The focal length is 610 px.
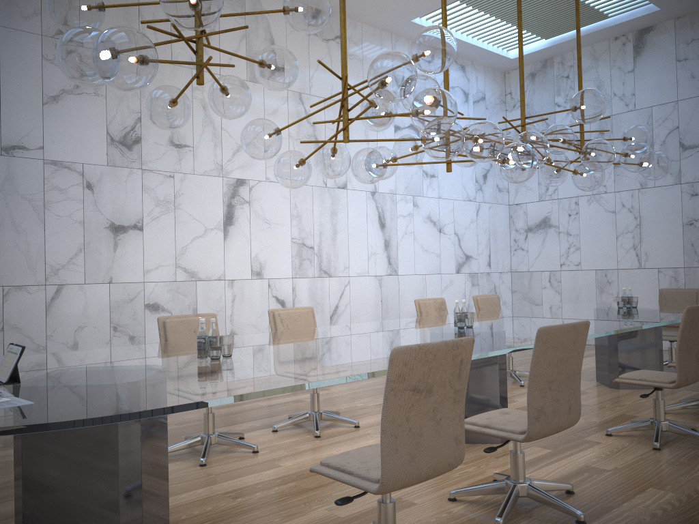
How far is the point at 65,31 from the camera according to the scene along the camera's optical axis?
3224mm

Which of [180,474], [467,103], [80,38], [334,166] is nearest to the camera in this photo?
[80,38]

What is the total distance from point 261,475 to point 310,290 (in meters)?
4.39

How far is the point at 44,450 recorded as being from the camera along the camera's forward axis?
8.56 feet

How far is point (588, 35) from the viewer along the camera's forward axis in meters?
9.68

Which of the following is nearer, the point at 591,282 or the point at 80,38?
the point at 80,38

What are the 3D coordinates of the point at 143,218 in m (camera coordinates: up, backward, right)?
(0.48, -6.68, -2.28)

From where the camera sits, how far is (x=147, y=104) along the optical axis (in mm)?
3776

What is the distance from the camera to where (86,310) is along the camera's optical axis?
624 cm

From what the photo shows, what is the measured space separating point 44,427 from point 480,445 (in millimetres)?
3294

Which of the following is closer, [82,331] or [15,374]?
[15,374]

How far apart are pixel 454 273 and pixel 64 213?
6196 millimetres

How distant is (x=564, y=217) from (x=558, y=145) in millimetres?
5285

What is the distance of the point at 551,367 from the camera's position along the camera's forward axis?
9.89 ft

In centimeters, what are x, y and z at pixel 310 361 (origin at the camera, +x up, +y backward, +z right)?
(-50, -304, -19)

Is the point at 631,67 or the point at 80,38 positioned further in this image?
the point at 631,67

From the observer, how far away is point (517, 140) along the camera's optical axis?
4484 millimetres

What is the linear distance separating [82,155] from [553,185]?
505 centimetres

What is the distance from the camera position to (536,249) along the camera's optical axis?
10.9 meters

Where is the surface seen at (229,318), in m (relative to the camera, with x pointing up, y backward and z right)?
(-0.69, -7.34, -1.45)

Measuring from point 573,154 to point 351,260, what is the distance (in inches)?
178

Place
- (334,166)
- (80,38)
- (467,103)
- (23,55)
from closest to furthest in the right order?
(80,38) < (334,166) < (23,55) < (467,103)

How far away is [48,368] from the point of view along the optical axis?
3.05 metres
